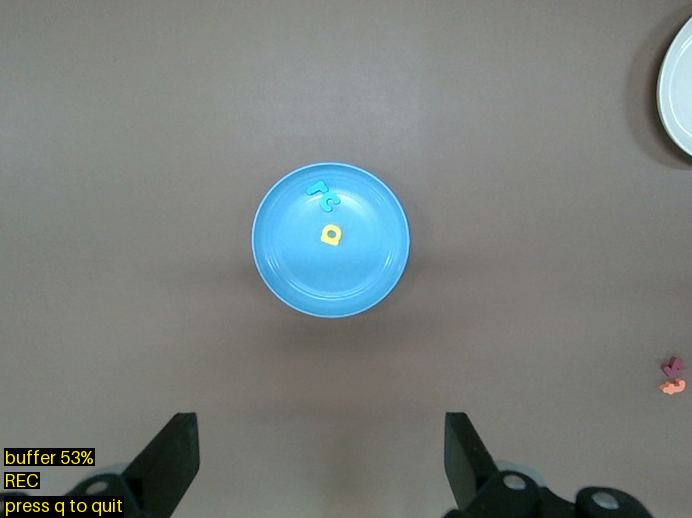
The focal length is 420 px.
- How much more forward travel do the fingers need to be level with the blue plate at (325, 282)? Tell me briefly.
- Roughly 392 mm ahead of the tips.
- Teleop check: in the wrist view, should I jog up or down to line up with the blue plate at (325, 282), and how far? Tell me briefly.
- 3 mm up in the tool frame.
